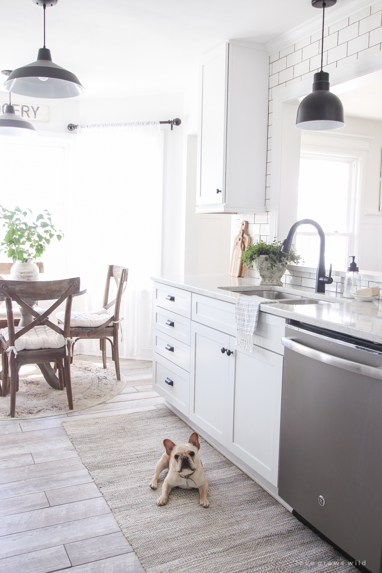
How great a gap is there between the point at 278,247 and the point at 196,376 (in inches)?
36.2

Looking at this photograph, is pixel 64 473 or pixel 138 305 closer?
pixel 64 473

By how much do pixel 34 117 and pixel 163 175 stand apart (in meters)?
1.38

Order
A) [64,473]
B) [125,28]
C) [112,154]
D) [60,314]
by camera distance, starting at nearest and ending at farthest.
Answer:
[64,473], [125,28], [60,314], [112,154]

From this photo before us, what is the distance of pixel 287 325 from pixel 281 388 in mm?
272

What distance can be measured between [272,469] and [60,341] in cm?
174

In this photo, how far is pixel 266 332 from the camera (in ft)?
6.69

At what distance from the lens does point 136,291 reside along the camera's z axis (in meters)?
4.48

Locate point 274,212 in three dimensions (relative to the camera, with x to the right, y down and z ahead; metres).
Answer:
(0.56, -0.50, 3.07)

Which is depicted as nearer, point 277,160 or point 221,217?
point 277,160

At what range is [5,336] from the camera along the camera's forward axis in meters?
3.19

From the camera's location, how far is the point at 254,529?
1.87 meters

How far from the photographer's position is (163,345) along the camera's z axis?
315cm

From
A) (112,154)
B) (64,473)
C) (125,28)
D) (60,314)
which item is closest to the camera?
(64,473)

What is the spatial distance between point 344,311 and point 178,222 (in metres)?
2.76

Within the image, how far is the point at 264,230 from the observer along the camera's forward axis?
321cm

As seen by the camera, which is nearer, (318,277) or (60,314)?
(318,277)

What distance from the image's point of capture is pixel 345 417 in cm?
156

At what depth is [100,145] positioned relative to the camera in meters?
4.44

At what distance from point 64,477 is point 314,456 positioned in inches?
49.3

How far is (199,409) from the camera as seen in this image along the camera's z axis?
2.66 metres

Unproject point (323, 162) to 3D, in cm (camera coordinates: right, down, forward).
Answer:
(139, -130, 479)

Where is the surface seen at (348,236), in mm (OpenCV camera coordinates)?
(1693, -533, 4919)
